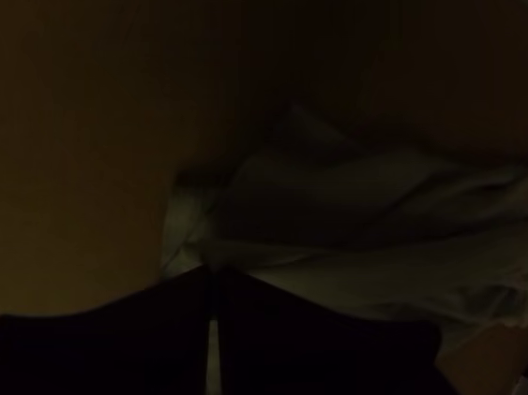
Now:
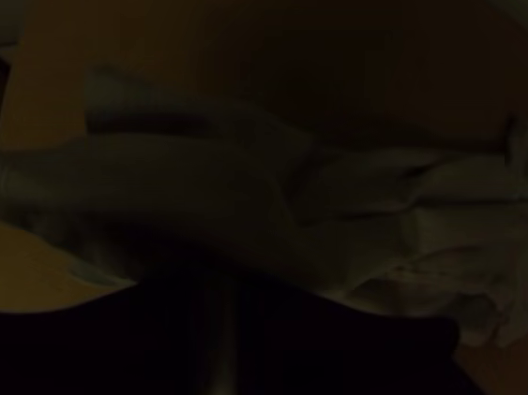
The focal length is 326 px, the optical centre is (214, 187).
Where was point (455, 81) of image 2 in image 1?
[319, 65]
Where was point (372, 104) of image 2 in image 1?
[146, 152]
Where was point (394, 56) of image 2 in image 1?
[190, 56]
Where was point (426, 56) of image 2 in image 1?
[258, 36]
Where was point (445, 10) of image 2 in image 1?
out of view
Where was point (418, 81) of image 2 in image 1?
[239, 86]
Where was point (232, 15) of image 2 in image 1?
out of view
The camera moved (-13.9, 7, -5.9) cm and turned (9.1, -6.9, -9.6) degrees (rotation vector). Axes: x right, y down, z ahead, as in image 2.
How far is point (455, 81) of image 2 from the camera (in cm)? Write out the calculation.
Same point in image 1: (319, 65)
Lens distortion: too large to triangulate
Depth by eye: about 23.8 cm
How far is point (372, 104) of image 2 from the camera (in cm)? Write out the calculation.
Same point in image 1: (146, 152)
Lens distortion: too large to triangulate
Depth by eye: about 22.9 cm
